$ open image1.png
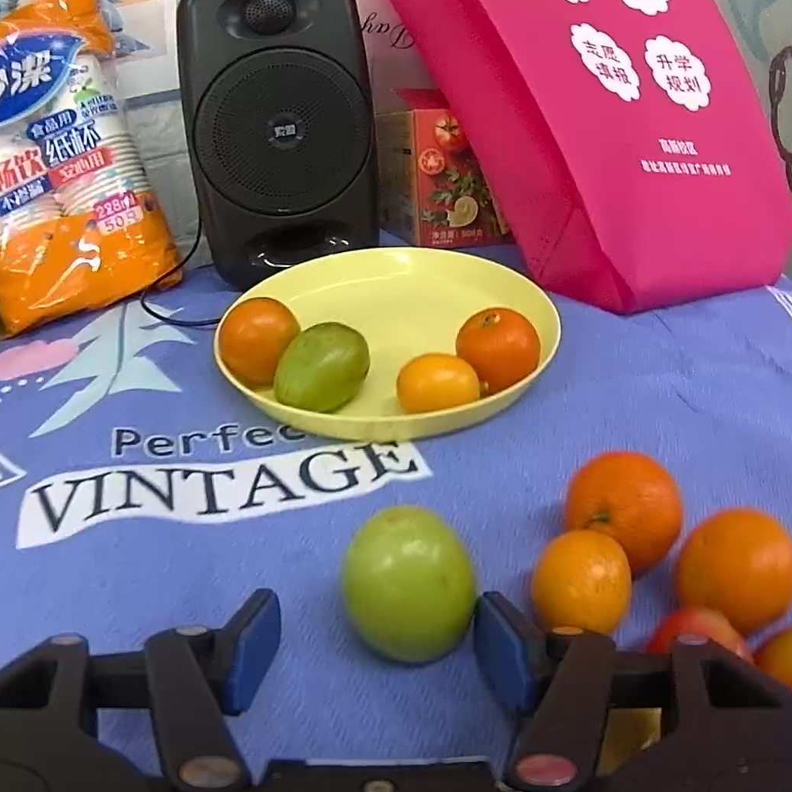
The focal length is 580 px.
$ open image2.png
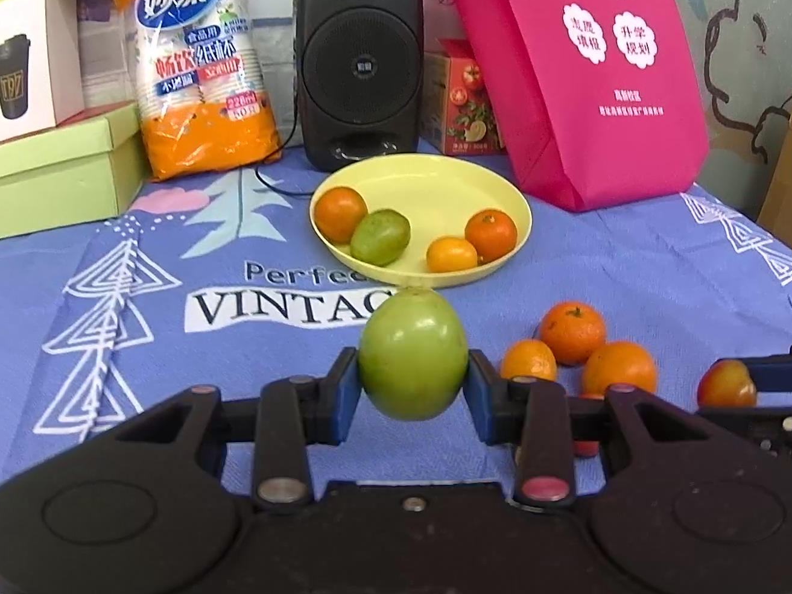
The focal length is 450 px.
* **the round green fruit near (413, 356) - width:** 1.4 inches
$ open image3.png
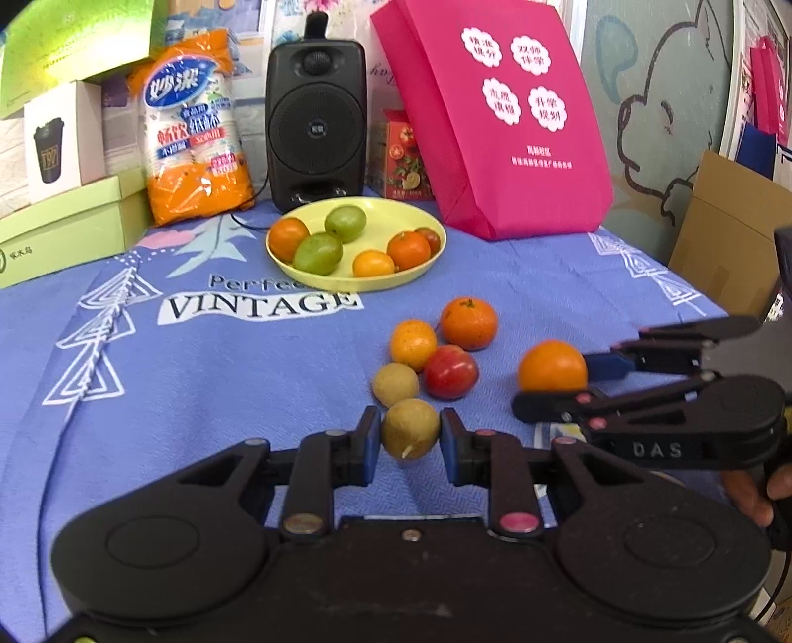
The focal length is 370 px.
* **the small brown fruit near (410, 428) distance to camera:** 5.5 inches
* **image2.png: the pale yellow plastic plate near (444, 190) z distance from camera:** 16.9 inches
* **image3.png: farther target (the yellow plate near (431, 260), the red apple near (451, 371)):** The yellow plate
